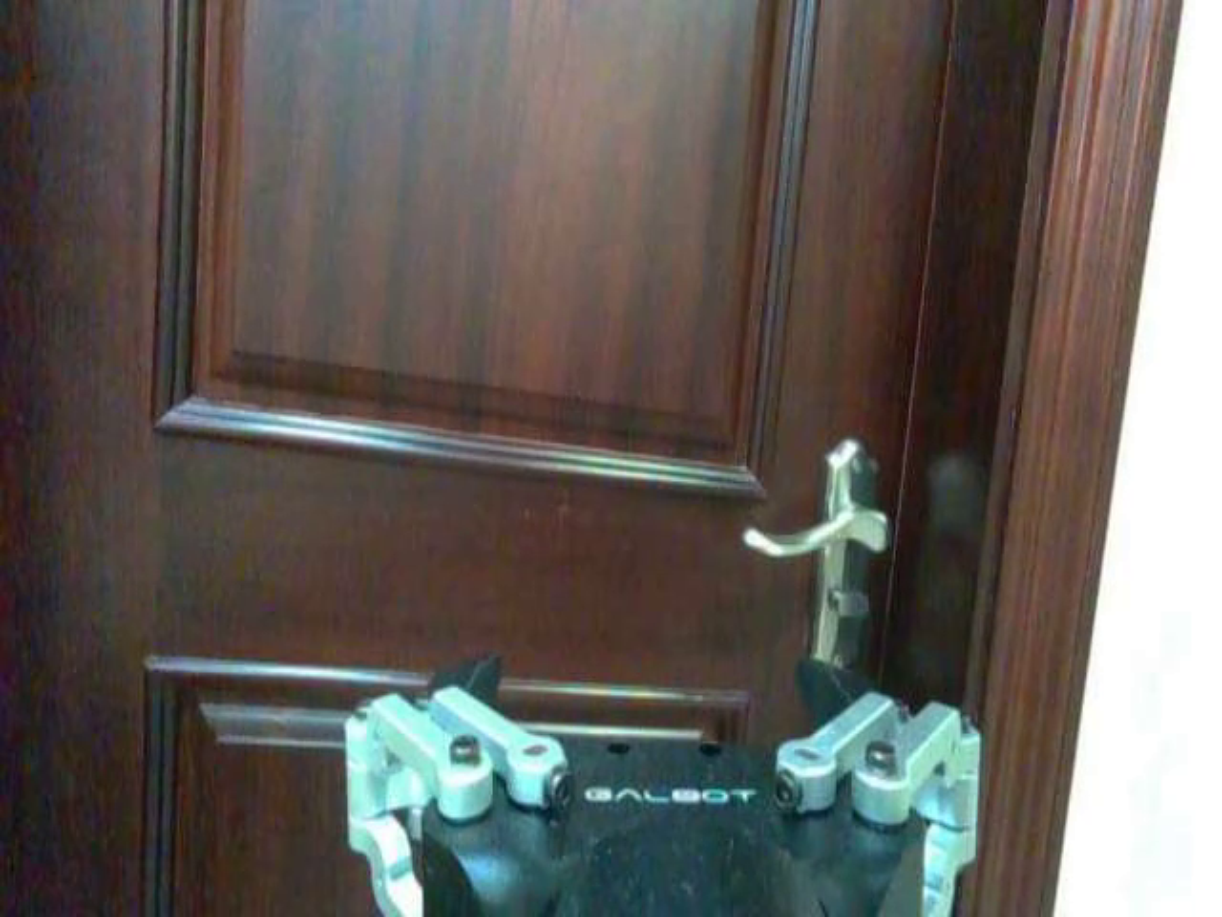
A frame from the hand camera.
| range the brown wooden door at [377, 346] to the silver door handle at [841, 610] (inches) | 15.2 |
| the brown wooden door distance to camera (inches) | 17.6 |
